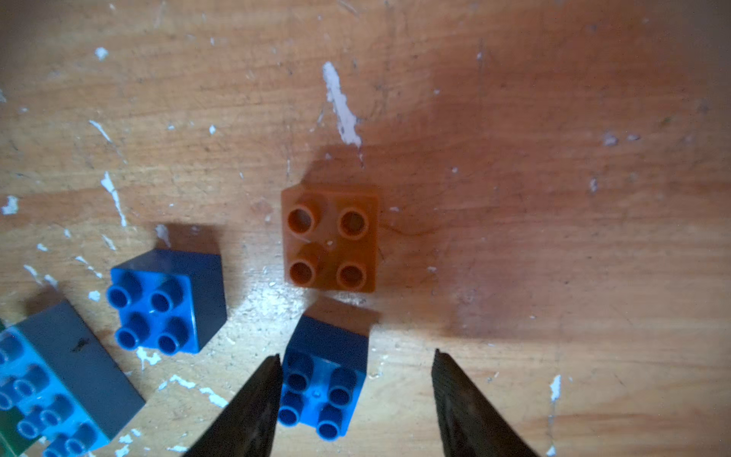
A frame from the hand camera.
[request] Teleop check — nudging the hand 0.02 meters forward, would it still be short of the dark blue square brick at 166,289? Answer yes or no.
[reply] No
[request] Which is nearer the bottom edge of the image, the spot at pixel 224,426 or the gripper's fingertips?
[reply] The spot at pixel 224,426
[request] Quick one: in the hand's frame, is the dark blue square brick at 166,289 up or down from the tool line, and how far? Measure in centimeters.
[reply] 3 up
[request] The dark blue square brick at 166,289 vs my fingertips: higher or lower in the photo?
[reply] Higher
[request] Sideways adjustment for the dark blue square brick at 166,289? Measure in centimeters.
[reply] 7 to the left
